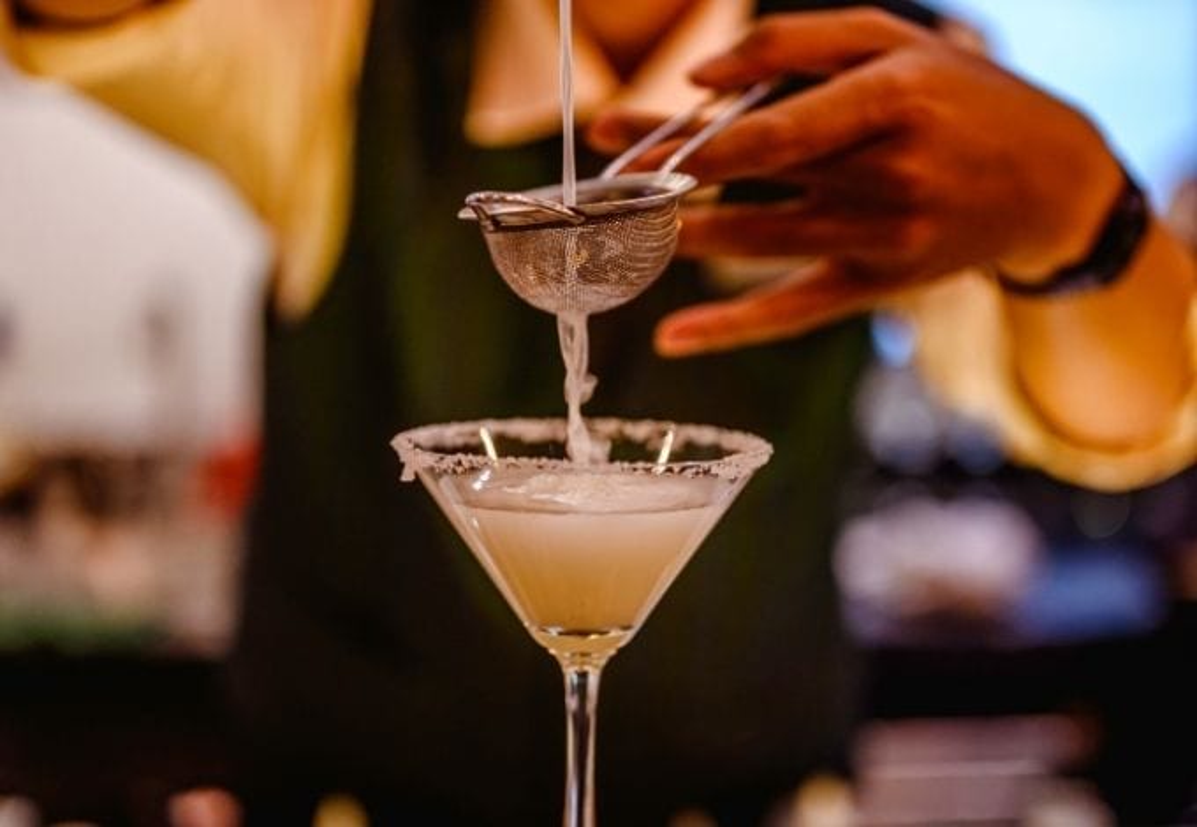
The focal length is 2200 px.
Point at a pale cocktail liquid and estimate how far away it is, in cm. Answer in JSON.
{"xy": [590, 548], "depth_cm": 64.5}
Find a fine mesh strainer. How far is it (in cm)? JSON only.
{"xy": [595, 224], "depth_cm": 65.4}
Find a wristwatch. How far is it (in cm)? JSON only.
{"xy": [1101, 254], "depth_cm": 86.2}
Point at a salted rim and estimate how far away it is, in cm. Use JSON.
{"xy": [553, 428], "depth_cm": 70.6}
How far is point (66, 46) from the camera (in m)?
0.925
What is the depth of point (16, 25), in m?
0.914
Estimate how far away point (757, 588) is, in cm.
101.2
